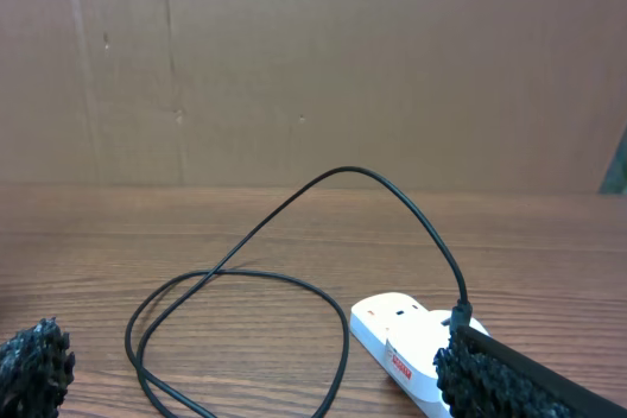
Q1. Would the white adapter remain out ahead of the end effector after it moves 2 inches forward? Yes or no?
A1. yes

Q2. The gripper must shift which way to line up with the white adapter, left or right?
A2. My answer: right.

